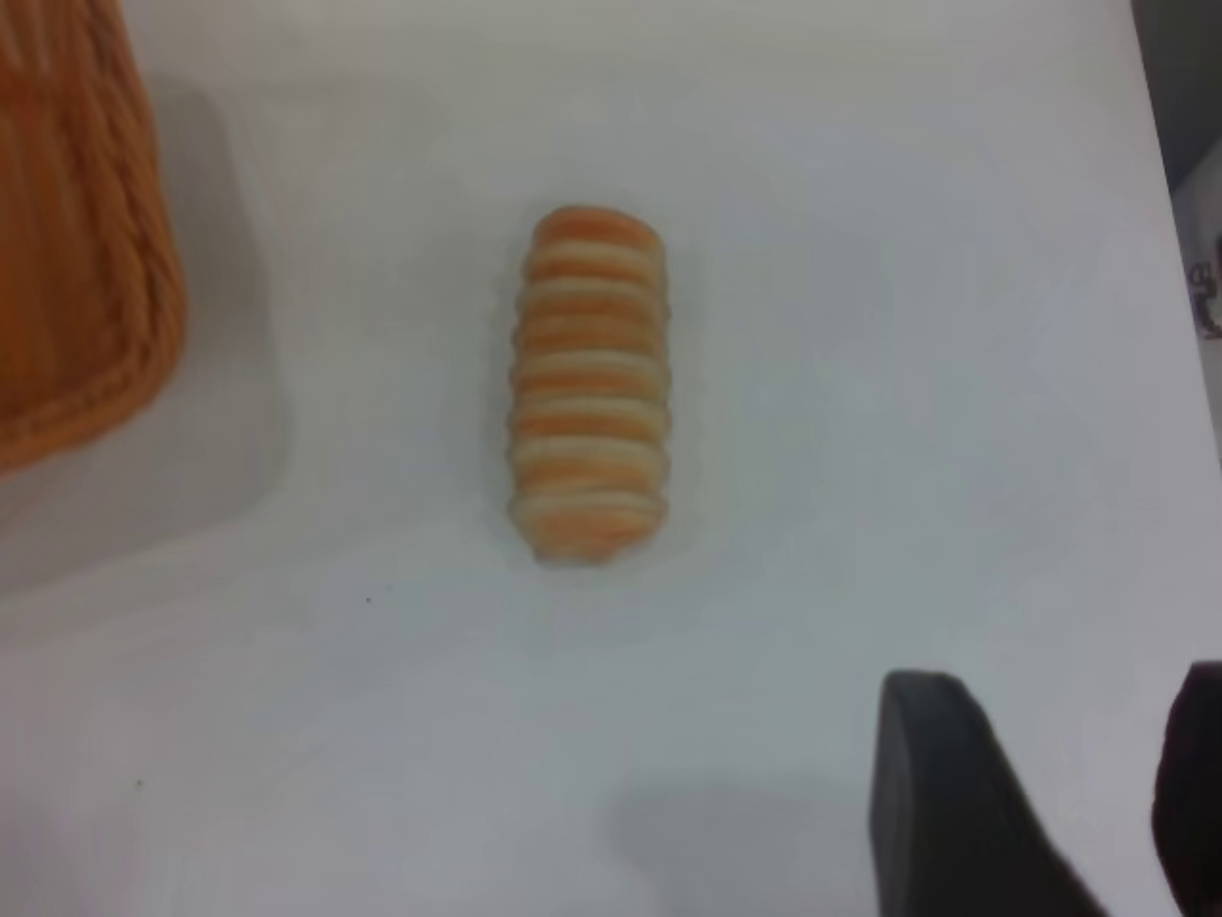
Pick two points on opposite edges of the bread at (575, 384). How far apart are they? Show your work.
Physical span ~ 6.3 cm
Endpoints: (510, 384), (671, 384)
Span in the image = 671 - 510 = 161 px
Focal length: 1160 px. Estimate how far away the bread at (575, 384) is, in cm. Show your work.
Depth = focal length * physical span / span in the image = 1160 * 6.3 / 161 = 45.4 cm
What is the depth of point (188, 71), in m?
0.513
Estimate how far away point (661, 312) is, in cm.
46.6
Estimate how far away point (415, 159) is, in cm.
50.8
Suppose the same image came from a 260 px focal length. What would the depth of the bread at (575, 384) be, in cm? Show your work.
Depth = focal length * physical span / span in the image = 260 * 6.3 / 161 = 10.2 cm
